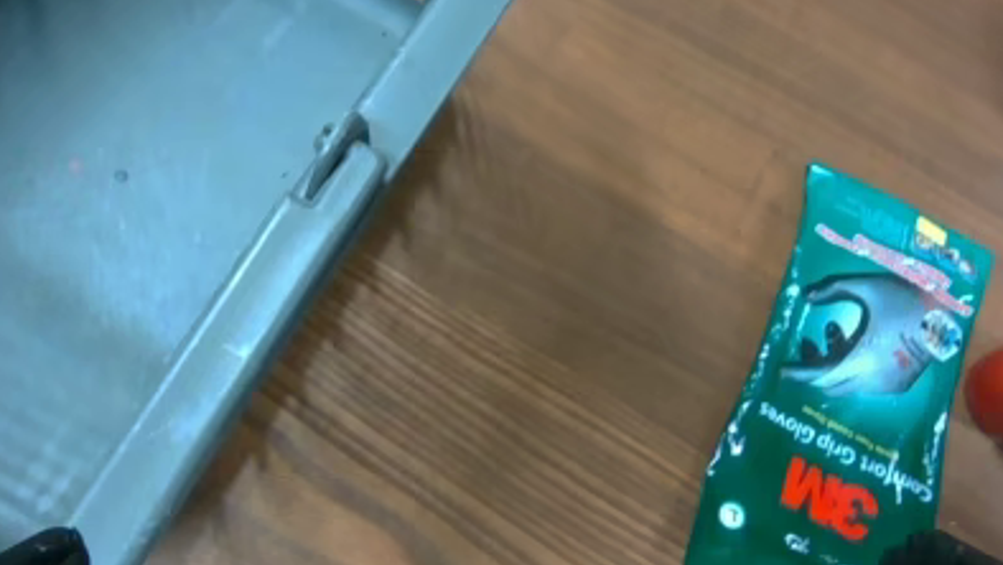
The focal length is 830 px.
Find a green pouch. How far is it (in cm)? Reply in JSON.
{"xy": [828, 461], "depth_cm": 47.3}
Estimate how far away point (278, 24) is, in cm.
47.3
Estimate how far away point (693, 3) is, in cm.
59.8
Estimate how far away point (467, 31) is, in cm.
20.4
